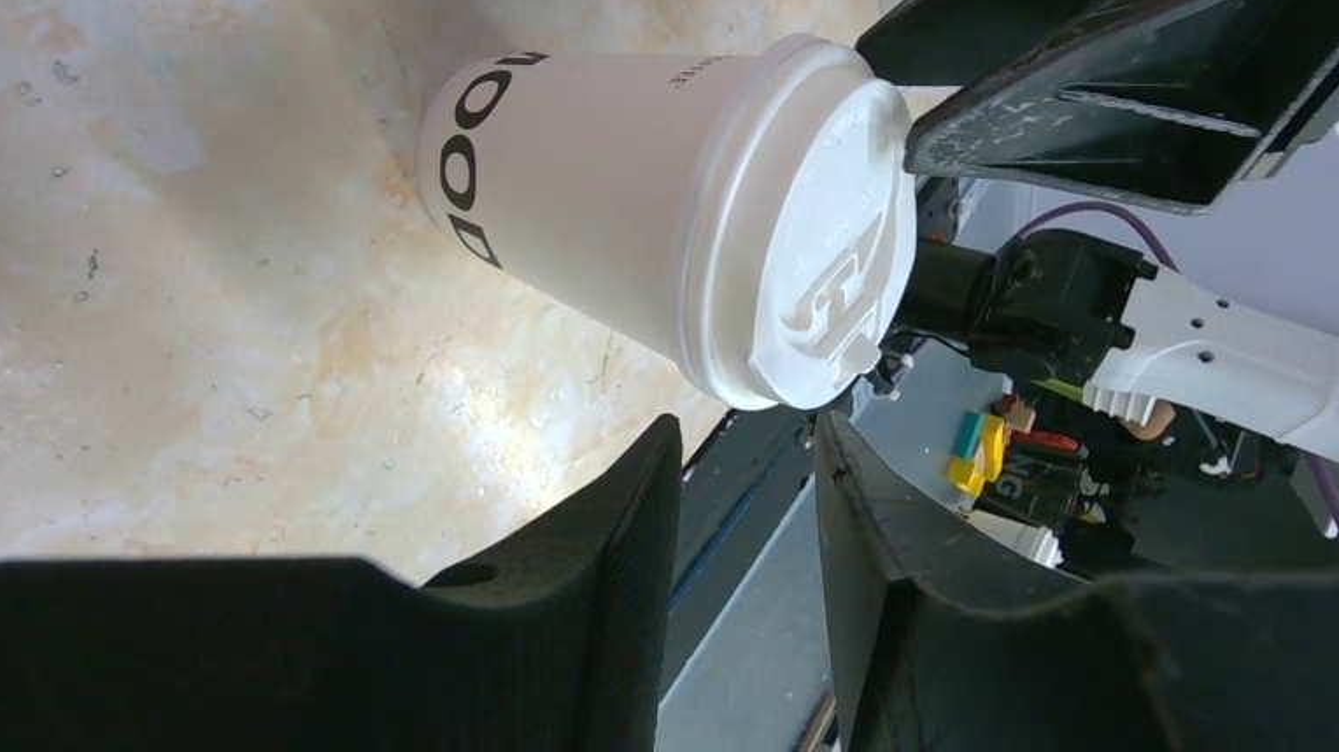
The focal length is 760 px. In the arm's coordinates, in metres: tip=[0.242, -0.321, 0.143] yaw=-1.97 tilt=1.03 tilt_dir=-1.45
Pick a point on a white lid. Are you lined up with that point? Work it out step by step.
White lid: pixel (800, 283)
Where the gripper would land if lowered vertically: (378, 293)
Error right in the picture ≈ 0.024 m
Error up in the picture ≈ 0.022 m
Picture right, in the arm's axes = (cos(yaw), sin(yaw)) = (cos(-1.97), sin(-1.97)) = (-0.389, -0.921)
Picture up, in the arm's axes = (-sin(yaw), cos(yaw)) = (0.921, -0.389)
Move = error right * picture right + error up * picture up = 0.024 * (-0.389, -0.921) + 0.022 * (0.921, -0.389) = (0.011, -0.031) m
Goal = tip + move = (0.242, -0.321) + (0.011, -0.031) = (0.253, -0.352) m
Length of the move = sqrt(0.011^2 + (-0.031)^2) = 0.033 m
Lined up (within 0.02 m)? 0.033 >= 0.02, so no
